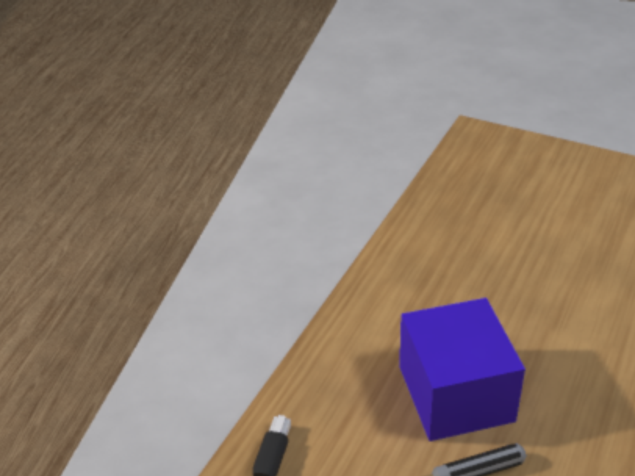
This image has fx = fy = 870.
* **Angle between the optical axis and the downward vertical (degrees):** 51
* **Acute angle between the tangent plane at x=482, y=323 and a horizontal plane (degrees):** 0
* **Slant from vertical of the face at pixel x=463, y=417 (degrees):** 0
